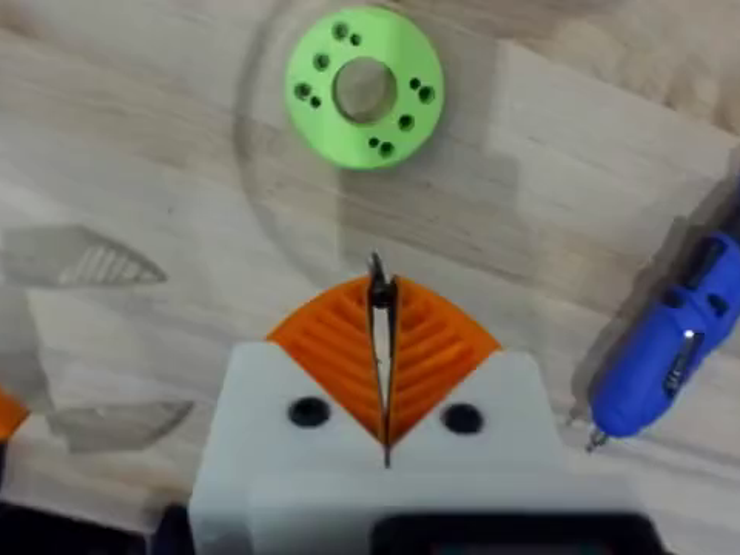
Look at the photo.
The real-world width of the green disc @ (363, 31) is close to 8.7 cm.
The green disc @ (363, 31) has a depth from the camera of 30.3 cm.
